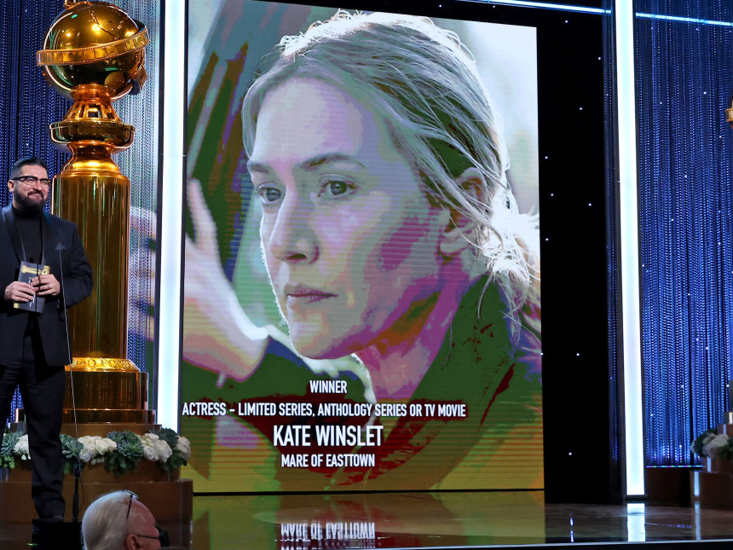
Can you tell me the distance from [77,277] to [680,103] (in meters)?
6.50

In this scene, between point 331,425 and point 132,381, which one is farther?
point 331,425

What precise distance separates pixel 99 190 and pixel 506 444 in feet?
13.6

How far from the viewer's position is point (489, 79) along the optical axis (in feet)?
41.6

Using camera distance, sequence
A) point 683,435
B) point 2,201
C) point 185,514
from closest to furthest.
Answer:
point 185,514
point 2,201
point 683,435

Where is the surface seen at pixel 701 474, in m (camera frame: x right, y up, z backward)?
(1.64, -0.98, -10.73)

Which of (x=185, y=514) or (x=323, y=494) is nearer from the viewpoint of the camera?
(x=185, y=514)

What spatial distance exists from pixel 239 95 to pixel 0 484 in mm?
4283

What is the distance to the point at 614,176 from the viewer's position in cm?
1293

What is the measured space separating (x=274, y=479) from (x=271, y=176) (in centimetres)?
166

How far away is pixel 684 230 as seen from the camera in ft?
42.8

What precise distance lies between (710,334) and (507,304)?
1.40 m

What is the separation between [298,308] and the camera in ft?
39.1

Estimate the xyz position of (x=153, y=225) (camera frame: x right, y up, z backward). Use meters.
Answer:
(-1.11, 0.26, -11.40)

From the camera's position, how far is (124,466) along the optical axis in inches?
321

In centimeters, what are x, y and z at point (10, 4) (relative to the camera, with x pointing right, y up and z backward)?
(-184, 140, -1124)

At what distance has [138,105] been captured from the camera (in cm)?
1147

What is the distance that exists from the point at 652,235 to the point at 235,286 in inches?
107

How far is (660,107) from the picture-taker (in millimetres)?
13127

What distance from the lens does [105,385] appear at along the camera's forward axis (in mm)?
8577

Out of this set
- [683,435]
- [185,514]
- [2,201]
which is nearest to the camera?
[185,514]

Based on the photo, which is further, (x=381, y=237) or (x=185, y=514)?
(x=381, y=237)

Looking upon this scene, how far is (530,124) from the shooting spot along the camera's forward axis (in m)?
12.8
